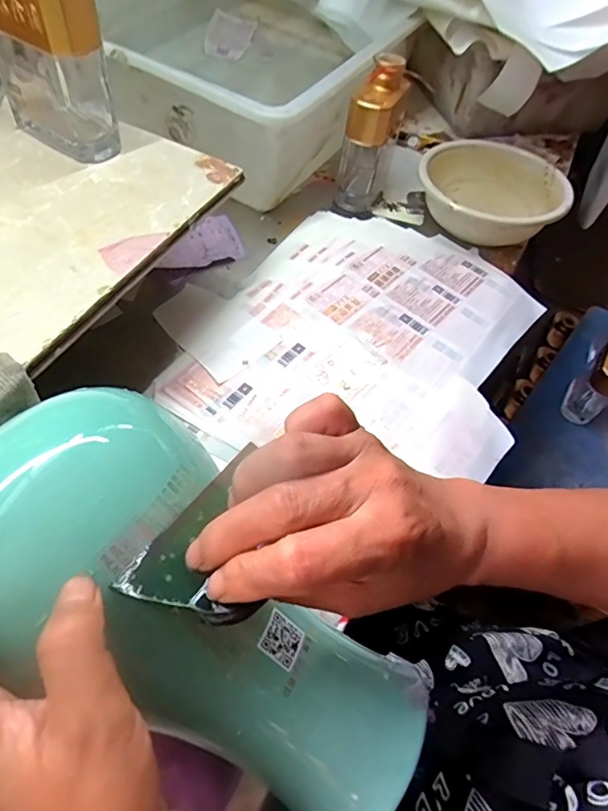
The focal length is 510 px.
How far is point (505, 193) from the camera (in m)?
0.66
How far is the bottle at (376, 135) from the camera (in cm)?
65.4
